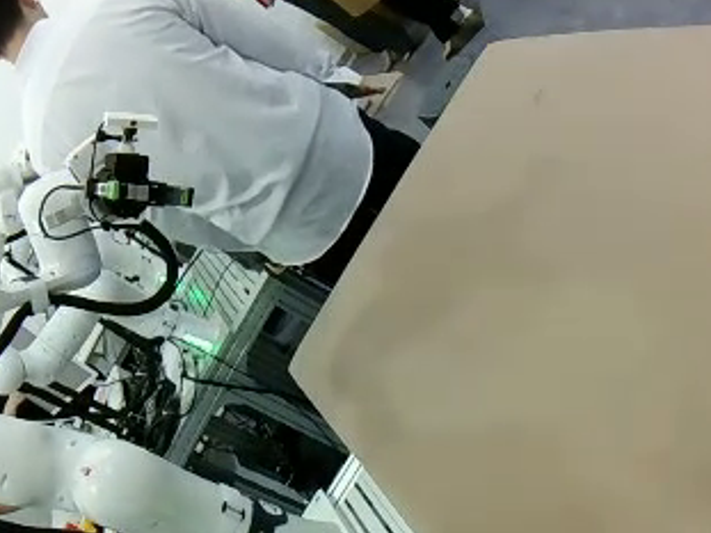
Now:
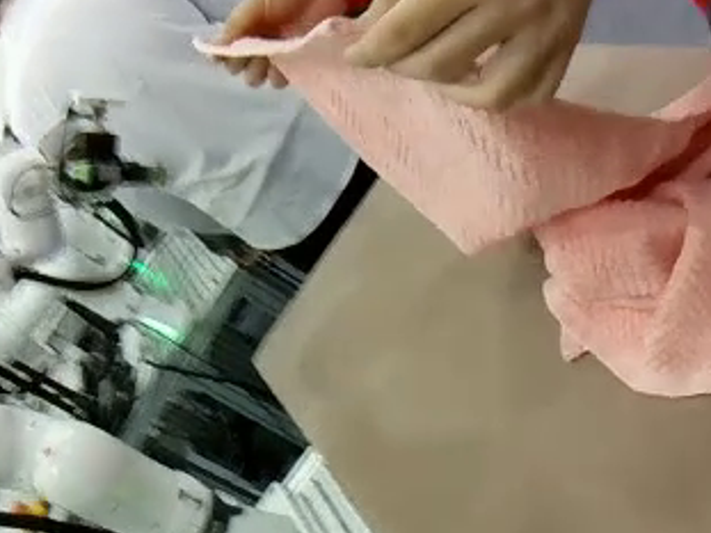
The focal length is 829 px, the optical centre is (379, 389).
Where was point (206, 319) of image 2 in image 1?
[242, 329]
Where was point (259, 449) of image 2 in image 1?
[307, 459]
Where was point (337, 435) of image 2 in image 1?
[374, 438]
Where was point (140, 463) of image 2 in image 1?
[180, 477]
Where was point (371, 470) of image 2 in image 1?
[409, 471]
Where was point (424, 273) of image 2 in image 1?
[451, 270]
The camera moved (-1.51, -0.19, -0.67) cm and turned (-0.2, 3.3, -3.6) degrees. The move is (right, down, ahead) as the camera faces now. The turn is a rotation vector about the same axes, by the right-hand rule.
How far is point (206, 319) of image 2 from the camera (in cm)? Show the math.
Same point in image 1: (242, 329)
Lens distortion: small
With the camera's turn undone = (242, 329) rotated by (0.2, -3.3, 3.6) degrees = (197, 315)
Disparity in x = 197 − 206 = -9 px, too small to triangulate
Estimated depth ≈ 220.9 cm
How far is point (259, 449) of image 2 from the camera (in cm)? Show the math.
Same point in image 1: (307, 459)
Lens distortion: small
With the camera's turn undone = (307, 459) rotated by (0.2, -3.3, 3.6) degrees = (254, 450)
Disparity in x = 254 − 259 = -5 px, too small to triangulate
Estimated depth ≈ 271.6 cm
